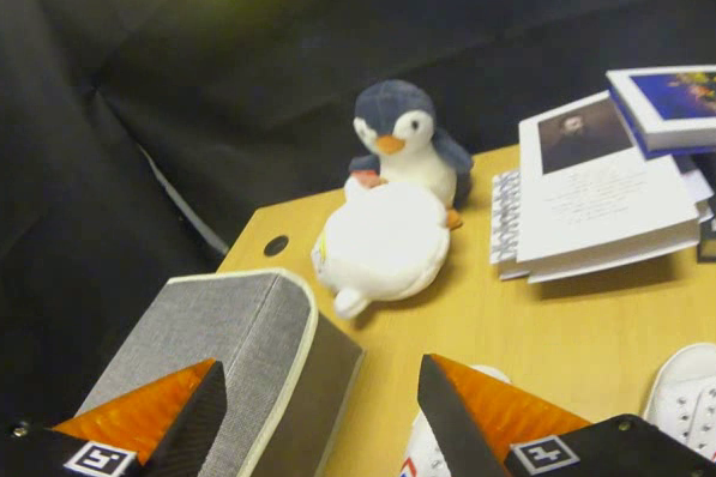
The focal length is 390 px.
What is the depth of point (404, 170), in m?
0.505
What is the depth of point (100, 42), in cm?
84.2
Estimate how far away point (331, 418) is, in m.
0.356
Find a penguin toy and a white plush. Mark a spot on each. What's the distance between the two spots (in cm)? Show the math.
Penguin toy: pixel (415, 157), depth ≈ 49.1 cm
White plush: pixel (384, 241), depth ≈ 43.2 cm
Offset in the image plane ≈ 12.7 cm
Depth offset = 49.1 - 43.2 = 5.9 cm
Distance = √(offset in the image plane² + depth offset²) = √(12.7² + 5.9²) = 14.0 cm
